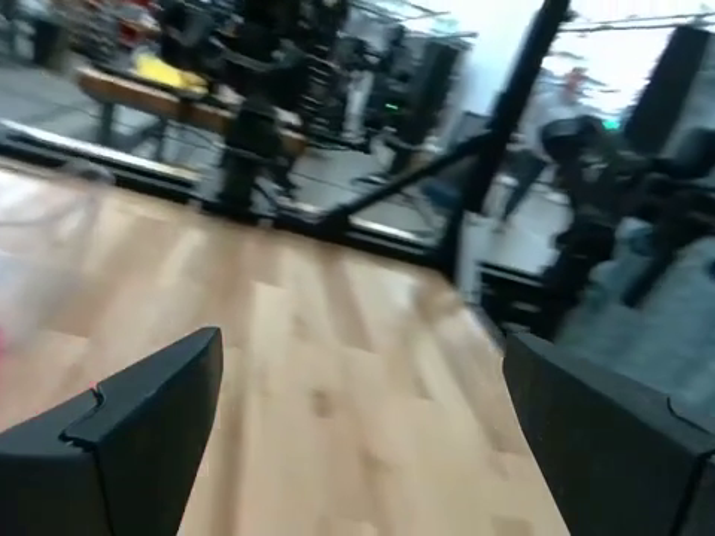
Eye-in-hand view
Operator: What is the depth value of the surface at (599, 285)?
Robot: The surface at (599, 285) sits about 90.2 cm away.
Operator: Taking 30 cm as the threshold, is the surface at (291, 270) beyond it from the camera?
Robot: yes
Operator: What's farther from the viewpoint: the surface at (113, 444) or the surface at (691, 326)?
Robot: The farther one is the surface at (691, 326).
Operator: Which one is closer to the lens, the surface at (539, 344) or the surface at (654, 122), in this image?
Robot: the surface at (539, 344)
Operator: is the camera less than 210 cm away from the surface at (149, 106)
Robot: yes
